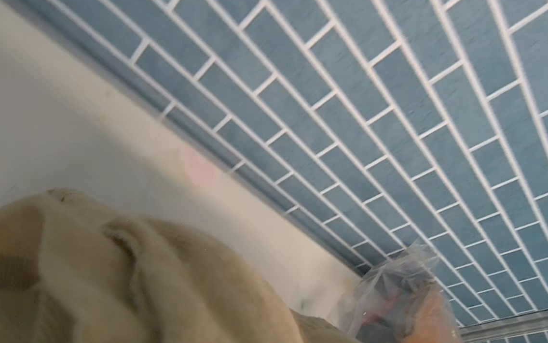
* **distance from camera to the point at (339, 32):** 345mm.
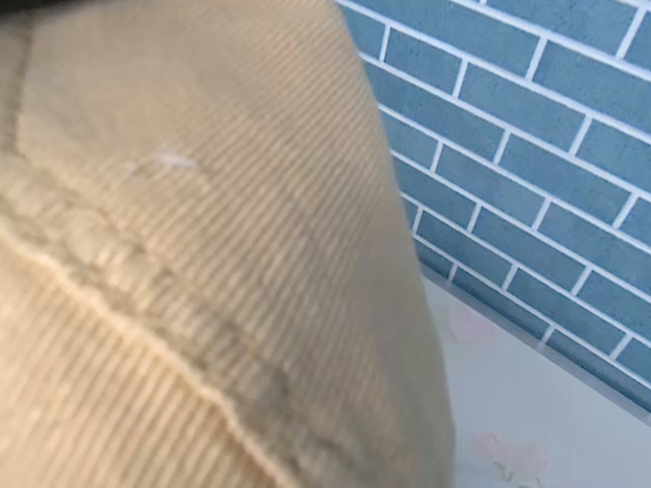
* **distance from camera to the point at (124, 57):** 79mm.
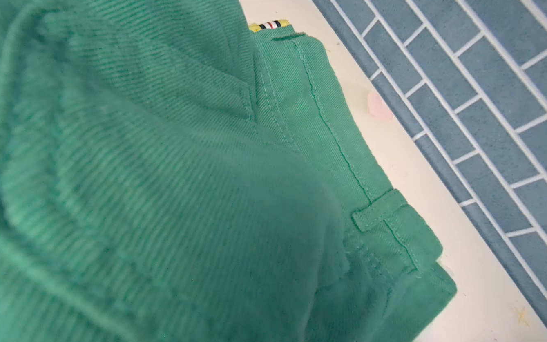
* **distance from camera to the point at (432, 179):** 462mm.
